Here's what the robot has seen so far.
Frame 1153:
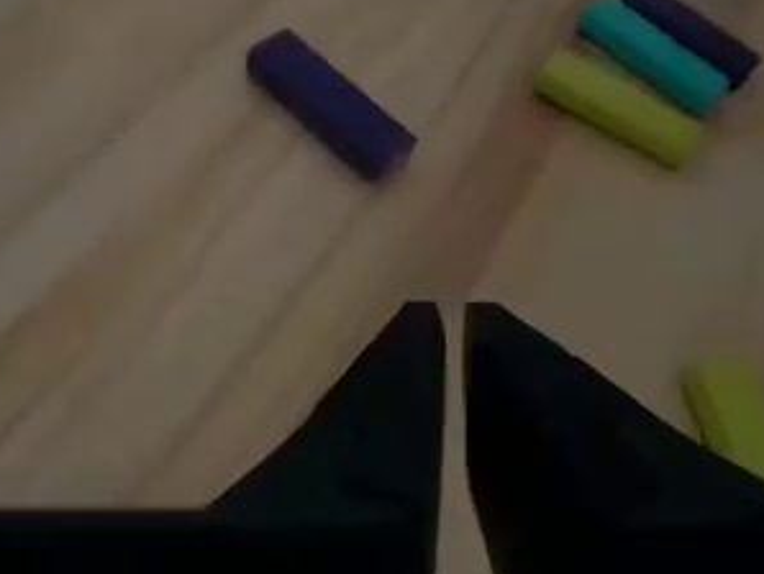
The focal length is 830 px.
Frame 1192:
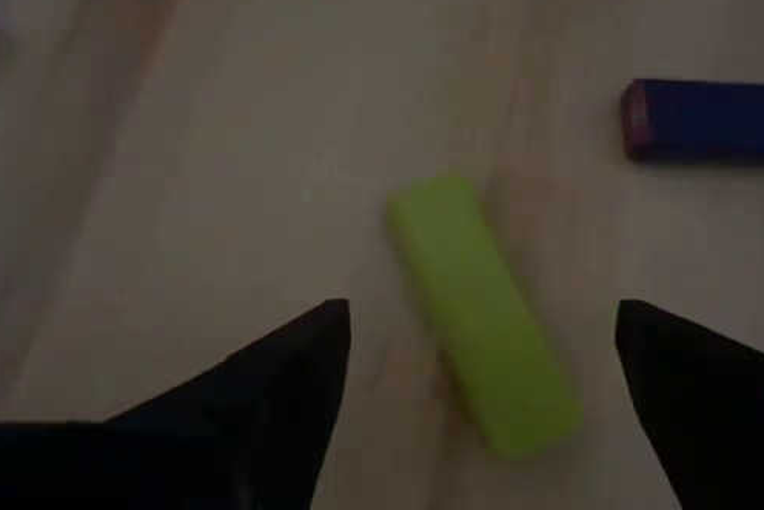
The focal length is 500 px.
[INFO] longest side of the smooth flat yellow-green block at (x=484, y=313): 77 mm
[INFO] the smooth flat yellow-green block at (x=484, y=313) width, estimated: 26 mm
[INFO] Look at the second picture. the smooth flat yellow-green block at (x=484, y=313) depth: 131 mm
